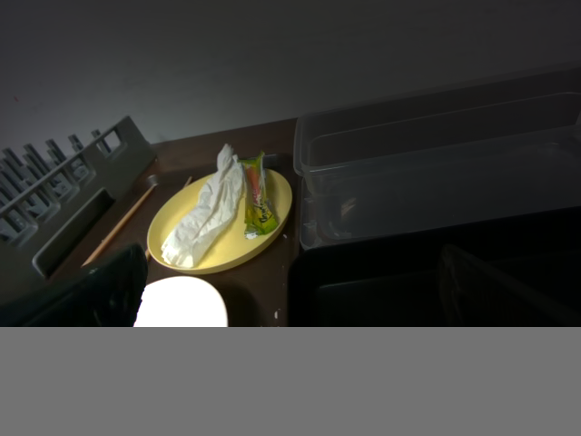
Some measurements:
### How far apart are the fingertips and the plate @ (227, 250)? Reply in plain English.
The distance from the fingertips to the plate @ (227, 250) is 10.1 inches.

